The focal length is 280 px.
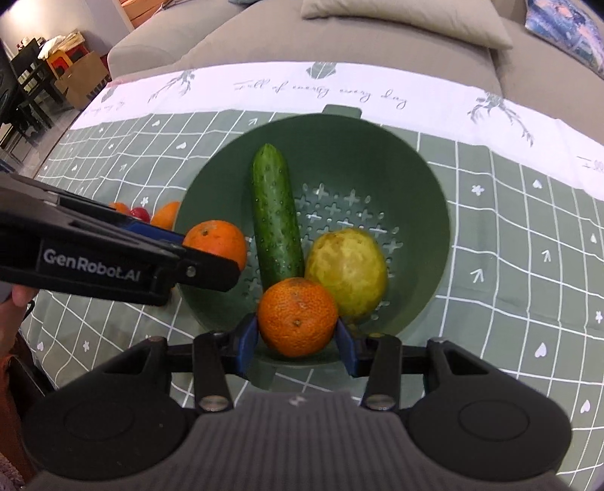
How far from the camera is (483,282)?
0.212m

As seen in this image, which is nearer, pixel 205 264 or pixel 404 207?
pixel 205 264

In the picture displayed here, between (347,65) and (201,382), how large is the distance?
469mm

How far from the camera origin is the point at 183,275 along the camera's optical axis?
11.9cm

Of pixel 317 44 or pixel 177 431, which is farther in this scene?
pixel 317 44

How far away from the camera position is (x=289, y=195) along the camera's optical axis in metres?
0.225

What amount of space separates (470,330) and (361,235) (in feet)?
0.419

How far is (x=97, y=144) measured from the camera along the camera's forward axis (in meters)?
0.423

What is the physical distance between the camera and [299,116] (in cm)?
22.0

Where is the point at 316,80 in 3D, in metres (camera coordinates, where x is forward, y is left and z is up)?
(0.367, -0.027, 0.262)

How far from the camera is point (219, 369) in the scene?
0.236ft

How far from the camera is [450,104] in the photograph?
0.310m

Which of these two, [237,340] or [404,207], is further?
[404,207]

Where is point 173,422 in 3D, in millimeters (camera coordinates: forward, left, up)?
(47, 26, -35)

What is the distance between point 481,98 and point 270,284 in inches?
15.83

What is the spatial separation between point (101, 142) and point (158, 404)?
1.889 ft

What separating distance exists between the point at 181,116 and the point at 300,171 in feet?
0.897

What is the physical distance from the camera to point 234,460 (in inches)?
1.52

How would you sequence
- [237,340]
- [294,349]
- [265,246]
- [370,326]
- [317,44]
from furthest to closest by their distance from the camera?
[317,44]
[265,246]
[370,326]
[294,349]
[237,340]

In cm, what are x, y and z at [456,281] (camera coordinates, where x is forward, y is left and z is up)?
(21.8, -13.7, -2.3)

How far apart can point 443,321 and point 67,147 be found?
781mm

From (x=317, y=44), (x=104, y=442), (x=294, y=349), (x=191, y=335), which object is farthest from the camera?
(x=317, y=44)

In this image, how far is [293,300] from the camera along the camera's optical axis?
0.132 m
